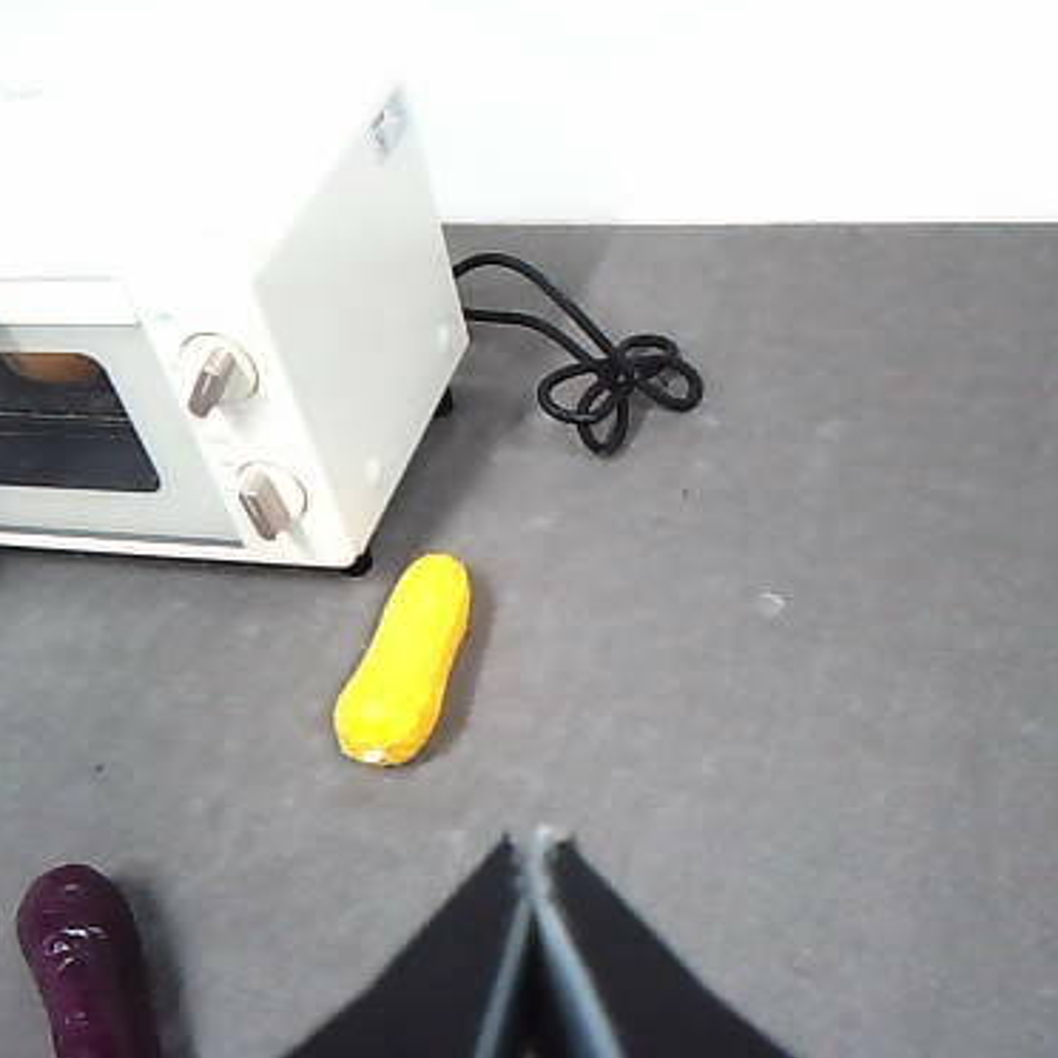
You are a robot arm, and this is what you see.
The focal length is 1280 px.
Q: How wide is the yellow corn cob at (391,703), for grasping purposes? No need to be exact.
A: 4 centimeters
